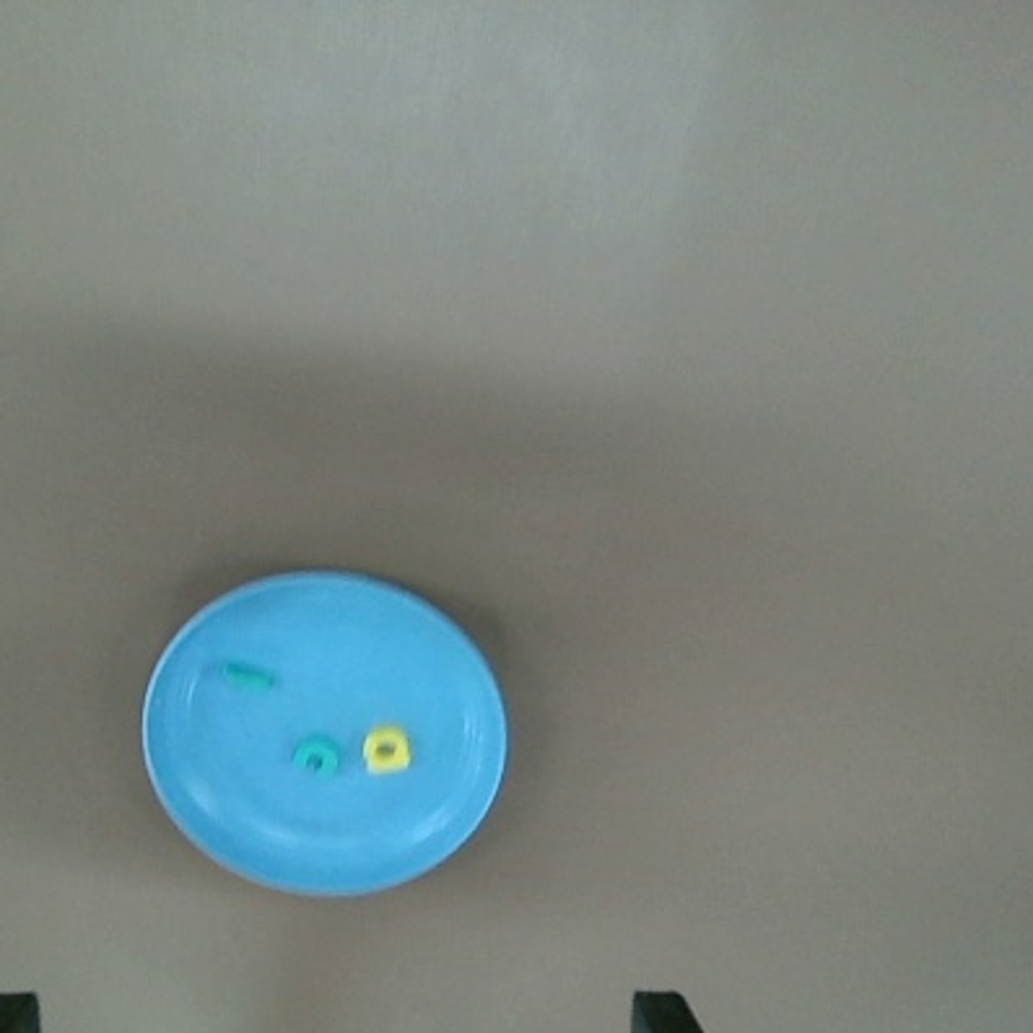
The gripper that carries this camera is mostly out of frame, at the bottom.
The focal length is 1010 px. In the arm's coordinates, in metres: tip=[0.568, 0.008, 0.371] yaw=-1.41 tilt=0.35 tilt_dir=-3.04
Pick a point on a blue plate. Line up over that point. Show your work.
Blue plate: pixel (341, 831)
Spot straight below the gripper: (394, 441)
Error right in the image ≈ -0.036 m
Error up in the image ≈ -0.226 m
Image right, in the arm's axes = (cos(yaw), sin(yaw)) = (cos(-1.41), sin(-1.41)) = (0.160, -0.987)
Image up, in the arm's axes = (-sin(yaw), cos(yaw)) = (0.987, 0.160)
Move = error right * image right + error up * image up = -0.036 * (0.160, -0.987) + (-0.226) * (0.987, 0.160) = (-0.229, -0.001) m
New position = tip + move = (0.568, 0.008) + (-0.229, -0.001) = (0.339, 0.007) m
Distance to move = sqrt((-0.229)^2 + (-0.001)^2) = 0.229 m
Lined up already (within 0.02 m)? 0.229 >= 0.02, so no
